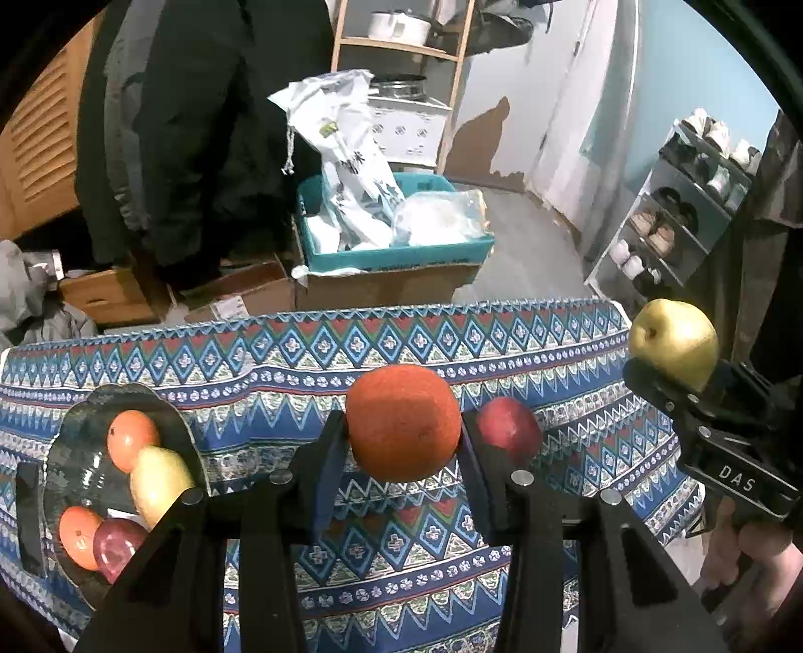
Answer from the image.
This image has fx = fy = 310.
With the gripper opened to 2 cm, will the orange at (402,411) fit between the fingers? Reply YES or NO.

NO

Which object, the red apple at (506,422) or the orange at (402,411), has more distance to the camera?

the red apple

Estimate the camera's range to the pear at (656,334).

4.8 in

